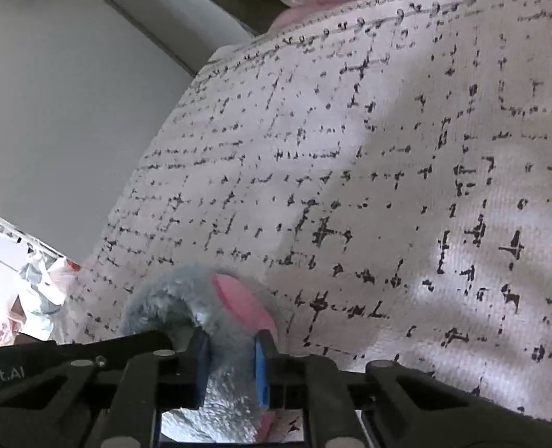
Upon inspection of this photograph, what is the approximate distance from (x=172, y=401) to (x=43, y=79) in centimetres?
144.5

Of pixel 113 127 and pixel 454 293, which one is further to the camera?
pixel 113 127

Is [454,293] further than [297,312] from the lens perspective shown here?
No

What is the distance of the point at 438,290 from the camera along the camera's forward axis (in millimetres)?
158

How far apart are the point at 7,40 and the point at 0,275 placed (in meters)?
1.668

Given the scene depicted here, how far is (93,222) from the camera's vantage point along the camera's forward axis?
1.325m

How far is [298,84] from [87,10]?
1340mm

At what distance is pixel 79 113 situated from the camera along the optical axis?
1.247 m

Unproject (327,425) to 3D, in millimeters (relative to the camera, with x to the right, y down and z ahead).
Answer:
(10, 36, 62)

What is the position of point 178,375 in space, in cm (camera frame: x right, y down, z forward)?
(-2.4, 3.8, 8.7)

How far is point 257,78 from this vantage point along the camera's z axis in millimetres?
393

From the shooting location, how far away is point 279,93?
0.349 m

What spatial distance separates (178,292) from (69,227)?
4.357ft

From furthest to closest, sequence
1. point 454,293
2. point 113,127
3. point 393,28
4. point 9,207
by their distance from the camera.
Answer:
point 113,127
point 9,207
point 393,28
point 454,293

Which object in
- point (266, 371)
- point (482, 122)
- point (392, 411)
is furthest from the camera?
point (482, 122)

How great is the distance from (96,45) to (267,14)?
3.291 feet

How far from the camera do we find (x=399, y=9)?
292 mm

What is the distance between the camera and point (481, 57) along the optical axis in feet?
0.676

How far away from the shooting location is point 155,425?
60mm

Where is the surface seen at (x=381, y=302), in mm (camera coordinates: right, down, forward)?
(52, 37, 178)

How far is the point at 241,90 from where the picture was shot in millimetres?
407

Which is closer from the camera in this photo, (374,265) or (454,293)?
(454,293)
